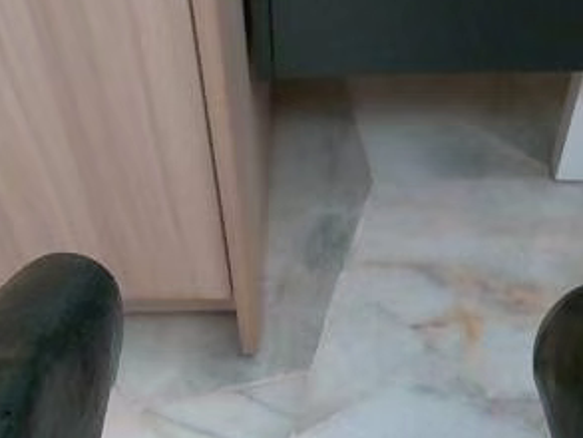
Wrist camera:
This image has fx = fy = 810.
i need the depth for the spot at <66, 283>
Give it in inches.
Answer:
I'd say 3.7 inches.
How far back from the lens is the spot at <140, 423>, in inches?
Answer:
Approximately 30.9 inches.
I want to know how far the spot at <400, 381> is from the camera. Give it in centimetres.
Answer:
Somewhere near 81.1 centimetres.
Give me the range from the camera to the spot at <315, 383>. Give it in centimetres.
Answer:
Depth: 81.2 centimetres.
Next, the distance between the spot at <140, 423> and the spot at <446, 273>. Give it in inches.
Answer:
It comes to 14.9 inches.
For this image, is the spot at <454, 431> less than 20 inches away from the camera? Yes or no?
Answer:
No
